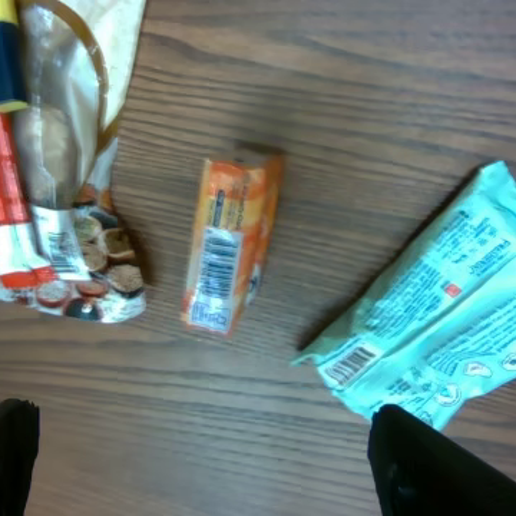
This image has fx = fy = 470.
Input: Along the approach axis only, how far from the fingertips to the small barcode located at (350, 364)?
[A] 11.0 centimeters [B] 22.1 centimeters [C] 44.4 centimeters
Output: [A]
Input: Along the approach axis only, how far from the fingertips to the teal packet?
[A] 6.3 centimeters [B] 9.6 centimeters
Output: [B]
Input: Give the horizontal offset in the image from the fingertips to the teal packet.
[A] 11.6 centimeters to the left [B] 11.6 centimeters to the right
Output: [B]
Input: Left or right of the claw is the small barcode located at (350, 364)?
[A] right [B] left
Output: [A]
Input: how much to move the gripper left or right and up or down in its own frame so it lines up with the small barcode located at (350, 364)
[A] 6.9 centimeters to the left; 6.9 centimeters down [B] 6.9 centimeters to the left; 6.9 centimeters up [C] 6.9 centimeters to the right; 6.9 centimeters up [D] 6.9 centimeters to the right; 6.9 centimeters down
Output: [D]
